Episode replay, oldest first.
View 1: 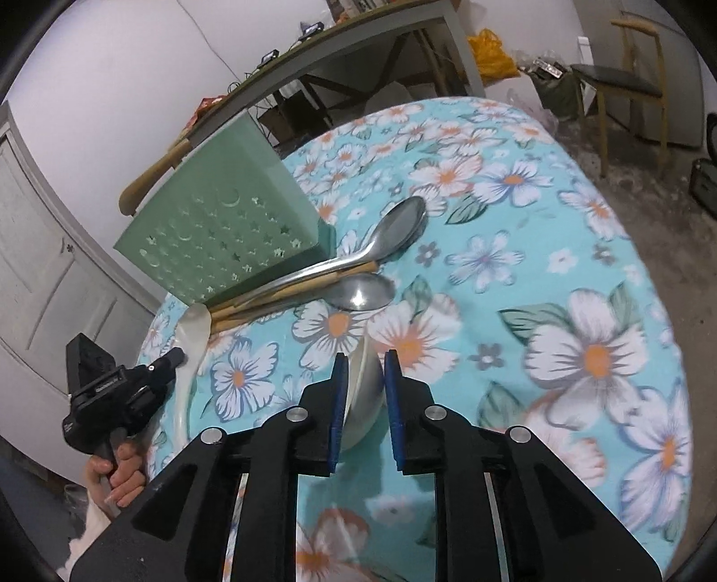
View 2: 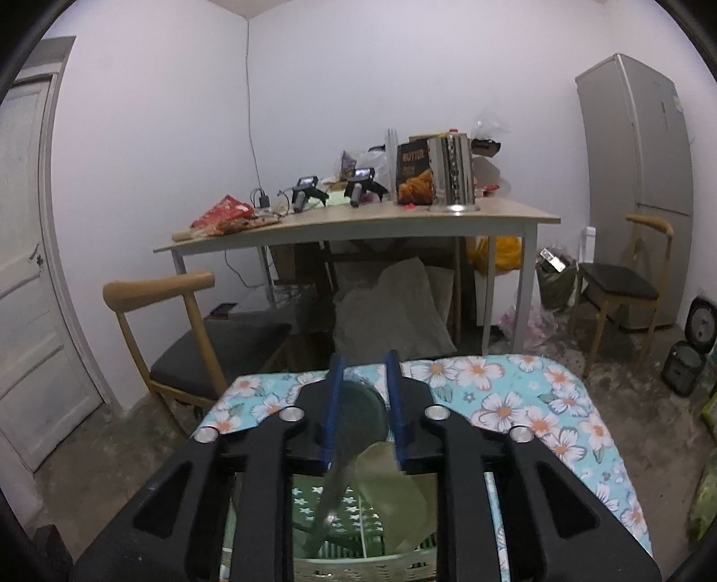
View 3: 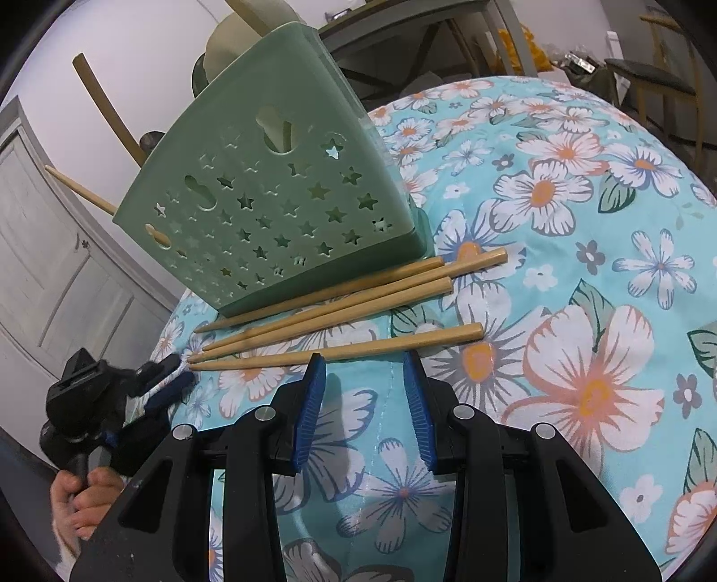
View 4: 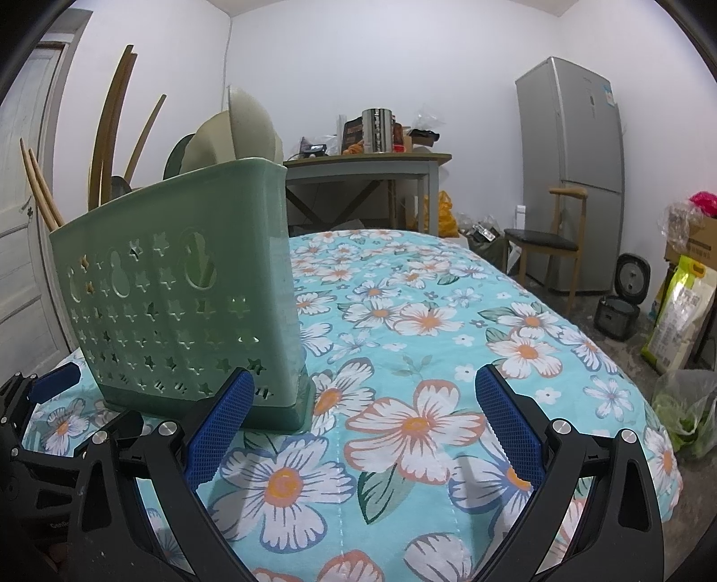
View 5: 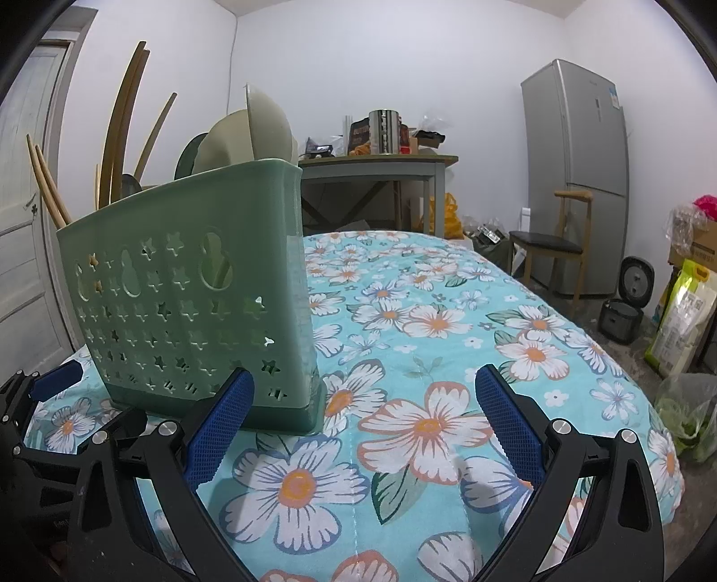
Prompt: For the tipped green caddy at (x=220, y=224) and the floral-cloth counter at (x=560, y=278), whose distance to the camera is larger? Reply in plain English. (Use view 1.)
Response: The tipped green caddy is the farther one.

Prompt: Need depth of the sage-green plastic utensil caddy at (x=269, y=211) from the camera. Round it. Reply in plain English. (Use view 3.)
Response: Approximately 13 centimeters.

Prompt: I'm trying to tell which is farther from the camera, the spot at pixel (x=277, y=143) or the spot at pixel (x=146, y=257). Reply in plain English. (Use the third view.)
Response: The spot at pixel (x=146, y=257) is deeper.

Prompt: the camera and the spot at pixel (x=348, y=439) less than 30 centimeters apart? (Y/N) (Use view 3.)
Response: Y.

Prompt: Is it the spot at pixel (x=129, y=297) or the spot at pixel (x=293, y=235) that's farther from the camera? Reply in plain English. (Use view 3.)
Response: The spot at pixel (x=129, y=297) is farther.

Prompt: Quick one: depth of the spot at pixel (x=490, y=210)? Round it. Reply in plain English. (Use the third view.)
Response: I'd estimate 14 centimeters.

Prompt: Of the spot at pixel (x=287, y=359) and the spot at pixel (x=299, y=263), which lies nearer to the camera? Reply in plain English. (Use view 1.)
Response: Looks like the spot at pixel (x=287, y=359).

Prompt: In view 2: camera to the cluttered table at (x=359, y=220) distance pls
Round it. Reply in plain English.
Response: I'd estimate 57 centimeters.

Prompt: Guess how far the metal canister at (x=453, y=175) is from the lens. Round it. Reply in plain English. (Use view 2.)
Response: About 52 centimeters.

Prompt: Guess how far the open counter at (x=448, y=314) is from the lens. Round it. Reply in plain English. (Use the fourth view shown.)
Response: Maybe 26 centimeters.

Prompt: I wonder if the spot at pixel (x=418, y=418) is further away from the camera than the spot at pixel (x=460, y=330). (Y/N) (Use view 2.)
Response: N.

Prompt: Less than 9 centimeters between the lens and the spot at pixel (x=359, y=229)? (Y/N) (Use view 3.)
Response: N.

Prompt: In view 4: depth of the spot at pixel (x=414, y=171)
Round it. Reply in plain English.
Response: About 76 centimeters from the camera.

